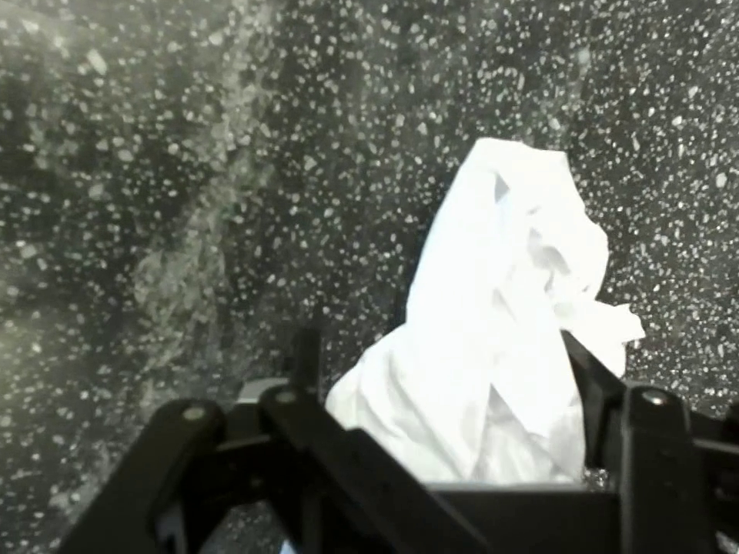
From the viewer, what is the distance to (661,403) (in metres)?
0.123

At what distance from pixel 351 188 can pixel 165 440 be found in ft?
0.286

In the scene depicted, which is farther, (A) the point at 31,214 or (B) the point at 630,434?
(A) the point at 31,214

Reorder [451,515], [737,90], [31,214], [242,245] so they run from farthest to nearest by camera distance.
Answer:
[737,90], [242,245], [31,214], [451,515]

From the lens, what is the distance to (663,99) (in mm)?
196

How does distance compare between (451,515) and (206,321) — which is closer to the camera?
(451,515)

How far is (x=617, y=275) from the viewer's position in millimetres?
205

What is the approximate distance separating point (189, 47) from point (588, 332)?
0.457 ft

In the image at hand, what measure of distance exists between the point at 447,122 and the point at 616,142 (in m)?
0.063

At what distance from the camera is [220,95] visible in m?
0.142

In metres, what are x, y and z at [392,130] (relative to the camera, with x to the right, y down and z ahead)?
(0.006, -0.042, 0.162)

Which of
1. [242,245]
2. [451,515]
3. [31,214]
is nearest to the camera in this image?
[451,515]

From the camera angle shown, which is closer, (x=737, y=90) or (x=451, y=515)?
(x=451, y=515)

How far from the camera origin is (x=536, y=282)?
0.163 meters

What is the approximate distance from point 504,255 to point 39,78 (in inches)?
4.93

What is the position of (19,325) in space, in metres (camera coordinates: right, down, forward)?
(-0.088, 0.012, 0.136)

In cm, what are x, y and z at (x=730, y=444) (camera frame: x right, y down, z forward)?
(7.2, 3.4, 11.9)

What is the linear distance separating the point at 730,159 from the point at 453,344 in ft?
0.447

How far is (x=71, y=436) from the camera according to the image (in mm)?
147

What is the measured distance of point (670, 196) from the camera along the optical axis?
0.206m

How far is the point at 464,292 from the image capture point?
157 mm

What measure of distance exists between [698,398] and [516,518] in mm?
183

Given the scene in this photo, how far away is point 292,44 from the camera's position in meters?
0.146
